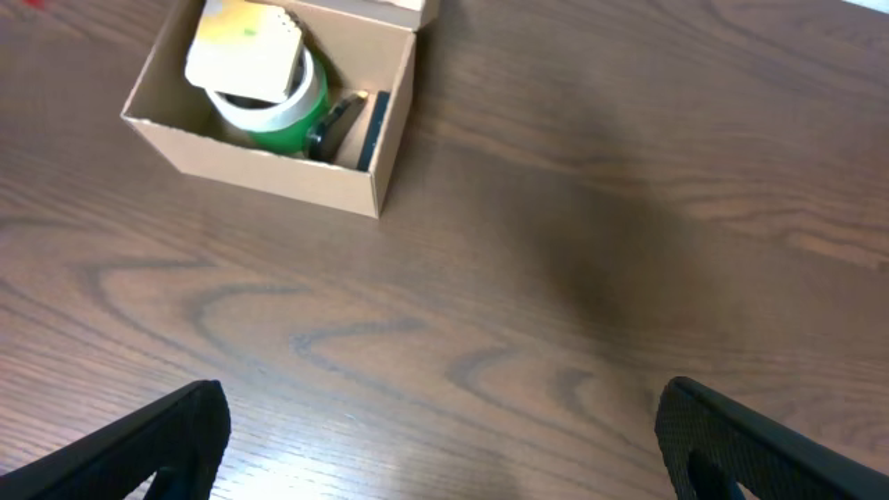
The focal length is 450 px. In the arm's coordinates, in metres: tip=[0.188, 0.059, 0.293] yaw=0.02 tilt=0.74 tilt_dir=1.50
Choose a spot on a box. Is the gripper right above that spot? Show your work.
Box: at (363, 29)
Where the gripper would land: (410, 396)
Gap right in the picture ≈ -0.050 m
Gap up in the picture ≈ 0.293 m
Picture right, in the arm's axes = (cos(yaw), sin(yaw)) = (cos(0.02), sin(0.02)) = (1.000, 0.020)
Picture up, in the arm's axes = (-sin(yaw), cos(yaw)) = (-0.020, 1.000)
Move = gap right × picture right + gap up × picture up = -0.050 × (1.000, 0.020) + 0.293 × (-0.020, 1.000) = (-0.056, 0.292) m
Goal = tip + move = (0.188, 0.059) + (-0.056, 0.292) = (0.132, 0.351) m
Length of the move = √((-0.056)² + 0.292²) = 0.297 m
Lined up (within 0.02 m)? 0.297 ≥ 0.02, so no
